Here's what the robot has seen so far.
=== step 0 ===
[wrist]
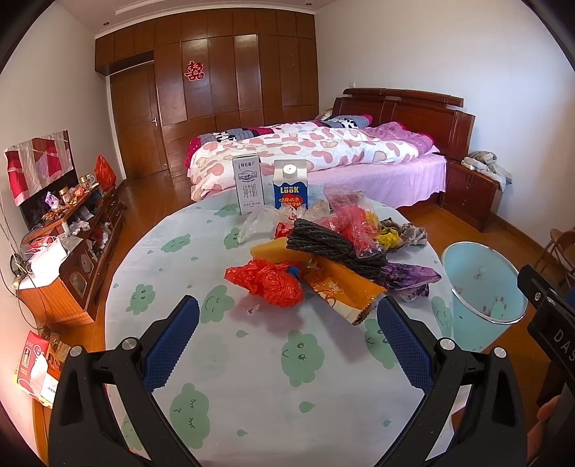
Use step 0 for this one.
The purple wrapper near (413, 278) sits 24 cm from the camera.
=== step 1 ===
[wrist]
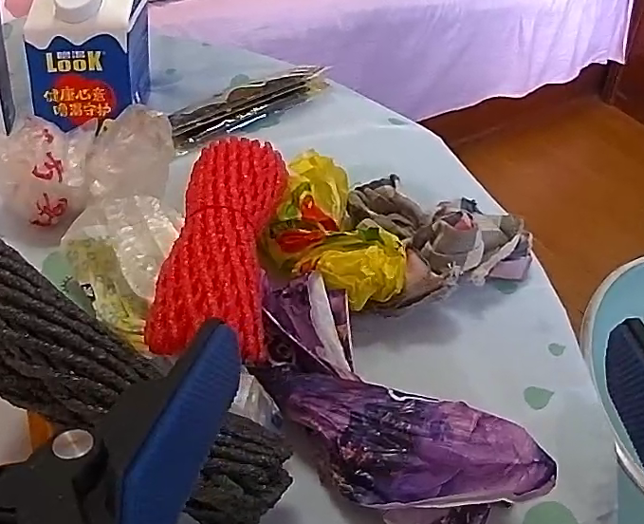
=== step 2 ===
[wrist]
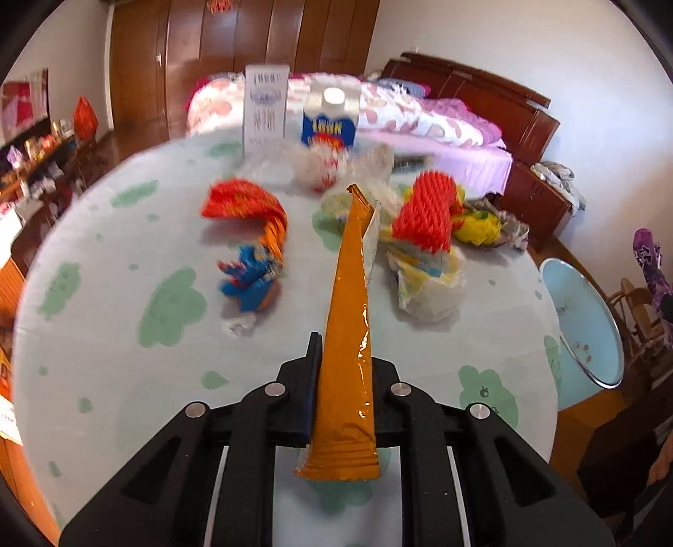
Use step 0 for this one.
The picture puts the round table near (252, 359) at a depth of 21 cm.
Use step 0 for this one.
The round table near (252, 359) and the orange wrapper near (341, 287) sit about 13 cm from each other.
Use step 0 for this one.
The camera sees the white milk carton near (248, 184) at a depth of 45 cm.
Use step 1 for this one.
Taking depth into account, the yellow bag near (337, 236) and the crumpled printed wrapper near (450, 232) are 5 cm apart.
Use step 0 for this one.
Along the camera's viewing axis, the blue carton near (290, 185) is 46 cm out.
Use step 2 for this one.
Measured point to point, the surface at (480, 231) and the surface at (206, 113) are 99 cm apart.
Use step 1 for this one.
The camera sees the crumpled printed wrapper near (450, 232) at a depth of 26 cm.
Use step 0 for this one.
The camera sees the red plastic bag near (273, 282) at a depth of 24 cm.
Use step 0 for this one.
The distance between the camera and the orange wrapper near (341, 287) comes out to 24 cm.
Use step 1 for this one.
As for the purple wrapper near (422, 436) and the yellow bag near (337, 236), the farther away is the yellow bag.
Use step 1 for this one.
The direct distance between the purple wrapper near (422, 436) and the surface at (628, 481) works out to 12 cm.
